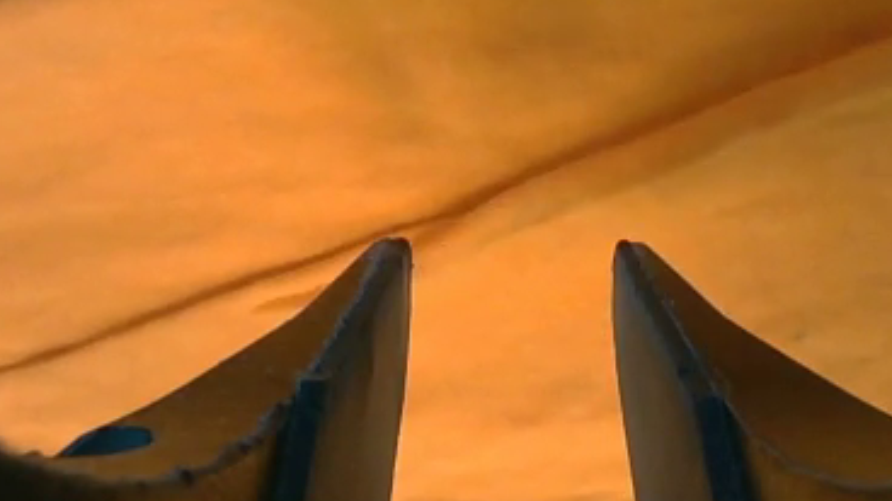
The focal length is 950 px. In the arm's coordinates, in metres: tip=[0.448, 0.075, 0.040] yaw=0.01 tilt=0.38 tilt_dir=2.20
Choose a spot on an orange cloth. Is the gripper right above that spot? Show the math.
Orange cloth: pixel (878, 10)
Spot straight below the gripper: (543, 165)
Error right in the image ≈ 0.051 m
Error up in the image ≈ 0.035 m
Image right, in the arm's axes = (cos(yaw), sin(yaw)) = (cos(0.01), sin(0.01)) = (1.000, 0.010)
Image up, in the arm's axes = (-sin(yaw), cos(yaw)) = (-0.010, 1.000)
Move = error right × image right + error up × image up = 0.051 × (1.000, 0.010) + 0.035 × (-0.010, 1.000) = (0.051, 0.036) m
Target = tip + move = (0.448, 0.075) + (0.051, 0.036) = (0.499, 0.111) m
Distance to move = √(0.051² + 0.036²) = 0.062 m
Lined up (within 0.02 m)? 0.062 ≥ 0.02, so no
